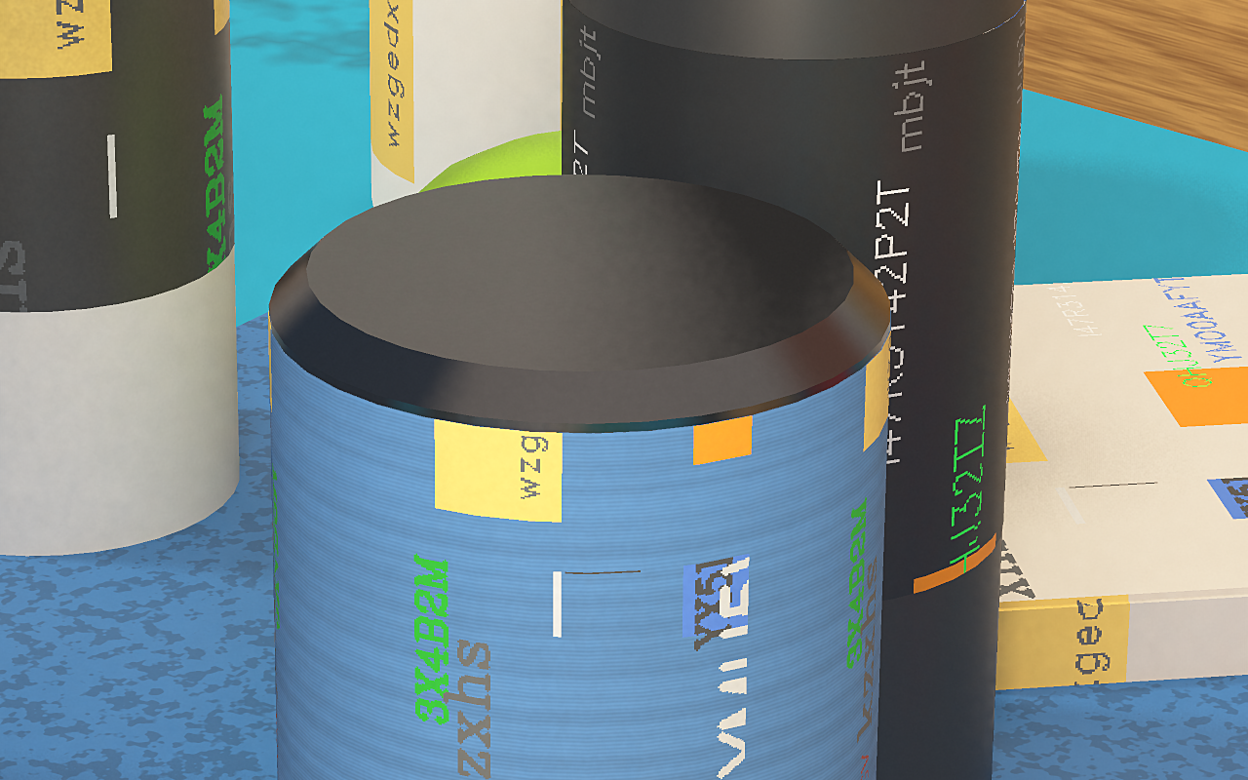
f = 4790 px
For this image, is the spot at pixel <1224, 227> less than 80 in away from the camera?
yes
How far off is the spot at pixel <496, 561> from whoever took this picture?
Around 19.1 in.
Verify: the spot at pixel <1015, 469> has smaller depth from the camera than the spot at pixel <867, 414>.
no
